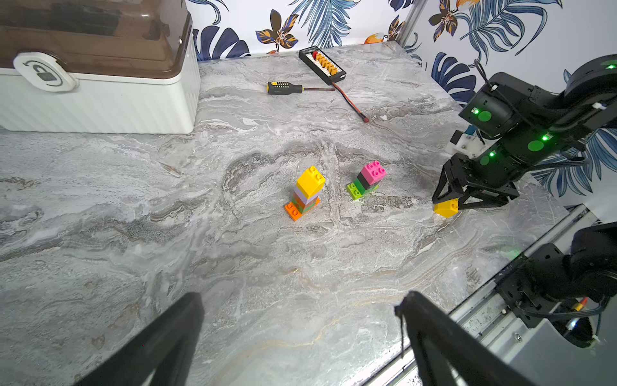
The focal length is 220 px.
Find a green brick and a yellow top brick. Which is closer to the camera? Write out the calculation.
Green brick: pixel (352, 189), depth ≈ 43.6 cm
Yellow top brick: pixel (311, 181), depth ≈ 33.4 cm
Comparison: 33.4 < 43.6
Closer: yellow top brick
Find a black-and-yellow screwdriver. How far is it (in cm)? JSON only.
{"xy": [277, 87], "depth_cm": 53.6}
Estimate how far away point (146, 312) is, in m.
0.295
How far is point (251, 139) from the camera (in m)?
0.469
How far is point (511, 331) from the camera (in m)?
0.359
